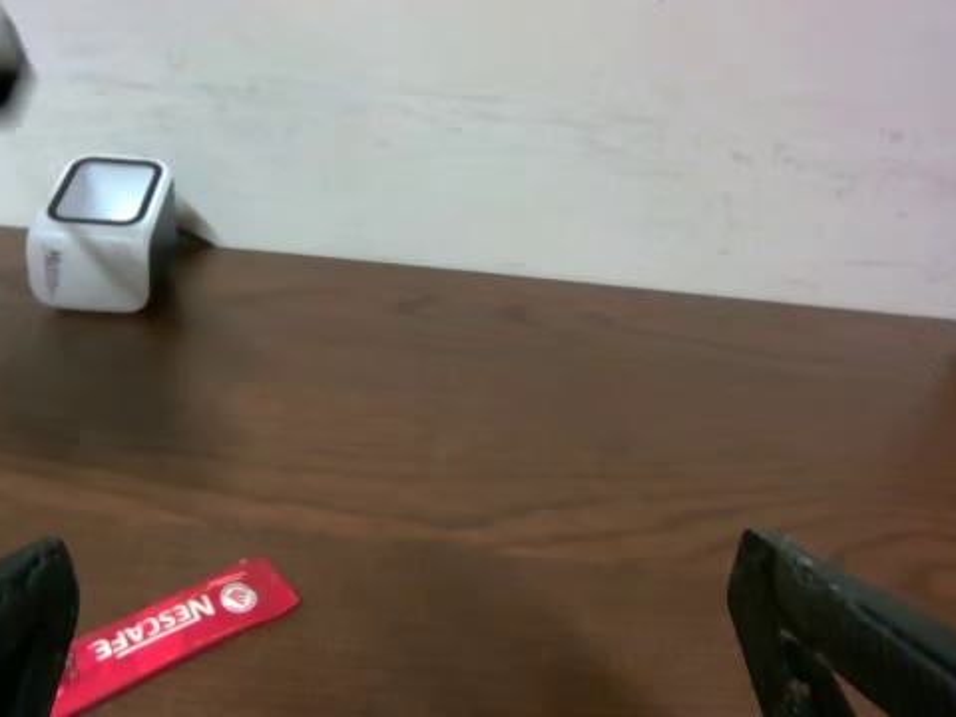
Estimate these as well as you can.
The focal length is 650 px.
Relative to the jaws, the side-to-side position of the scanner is 8.2 inches to the left.
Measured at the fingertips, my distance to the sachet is 8.1 inches.
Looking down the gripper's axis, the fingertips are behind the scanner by 14.9 inches.
